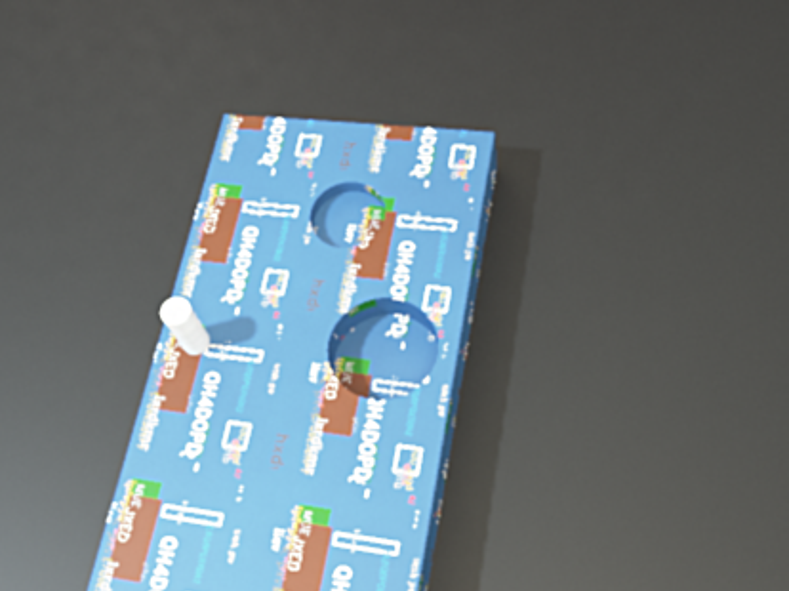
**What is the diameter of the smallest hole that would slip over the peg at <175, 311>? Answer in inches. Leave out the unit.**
0.4

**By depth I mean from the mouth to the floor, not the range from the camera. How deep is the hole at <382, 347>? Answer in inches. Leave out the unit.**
0.5

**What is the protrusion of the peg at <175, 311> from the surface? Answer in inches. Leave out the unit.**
1.0

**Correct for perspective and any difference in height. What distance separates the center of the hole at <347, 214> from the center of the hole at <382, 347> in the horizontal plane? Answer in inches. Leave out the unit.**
2.2

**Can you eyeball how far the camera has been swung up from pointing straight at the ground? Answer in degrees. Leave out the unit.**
28

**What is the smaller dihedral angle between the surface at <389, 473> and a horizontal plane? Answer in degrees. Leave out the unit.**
0

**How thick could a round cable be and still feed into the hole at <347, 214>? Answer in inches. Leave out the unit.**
1.1

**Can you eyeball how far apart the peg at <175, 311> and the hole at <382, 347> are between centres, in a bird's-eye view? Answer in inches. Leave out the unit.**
2.6

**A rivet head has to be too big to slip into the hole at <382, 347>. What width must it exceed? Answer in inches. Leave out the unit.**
1.5

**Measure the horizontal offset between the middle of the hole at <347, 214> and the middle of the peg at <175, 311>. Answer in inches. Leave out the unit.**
2.8

